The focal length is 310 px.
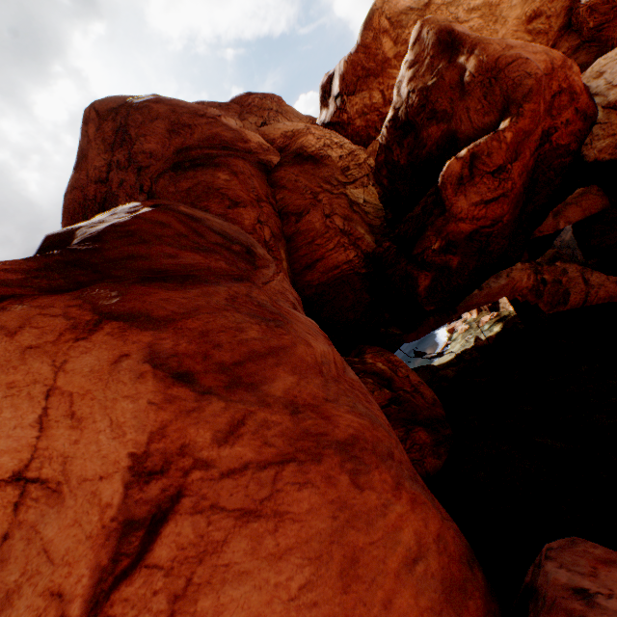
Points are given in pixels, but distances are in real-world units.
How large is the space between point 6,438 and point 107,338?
7.69ft

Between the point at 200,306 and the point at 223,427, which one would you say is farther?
the point at 200,306

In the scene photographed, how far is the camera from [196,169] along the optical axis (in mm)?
18438

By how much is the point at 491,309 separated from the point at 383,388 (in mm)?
38993

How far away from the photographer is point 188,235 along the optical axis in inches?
428

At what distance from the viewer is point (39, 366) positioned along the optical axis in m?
6.26

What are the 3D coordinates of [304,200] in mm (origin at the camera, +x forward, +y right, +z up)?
(20422, -287, 7180)

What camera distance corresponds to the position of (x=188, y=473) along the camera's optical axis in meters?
5.74

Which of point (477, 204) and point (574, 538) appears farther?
point (477, 204)

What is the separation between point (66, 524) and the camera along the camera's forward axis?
5.25 meters

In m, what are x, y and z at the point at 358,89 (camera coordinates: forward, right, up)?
(29.05, 4.67, 20.65)

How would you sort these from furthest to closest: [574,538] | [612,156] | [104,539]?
[612,156] > [574,538] > [104,539]

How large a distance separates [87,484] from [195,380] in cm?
251

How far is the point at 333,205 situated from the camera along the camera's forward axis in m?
20.9

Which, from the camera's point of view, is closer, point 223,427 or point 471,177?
point 223,427

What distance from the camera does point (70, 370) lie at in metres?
6.31

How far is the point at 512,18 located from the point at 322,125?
17391mm

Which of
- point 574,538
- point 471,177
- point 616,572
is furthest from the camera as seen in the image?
point 471,177

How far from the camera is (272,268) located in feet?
42.5

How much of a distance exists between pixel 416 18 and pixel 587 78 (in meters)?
14.7

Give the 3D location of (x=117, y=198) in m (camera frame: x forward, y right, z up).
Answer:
(21.73, -13.48, 7.78)

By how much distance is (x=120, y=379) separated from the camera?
20.7 feet

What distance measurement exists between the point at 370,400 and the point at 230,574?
5438mm
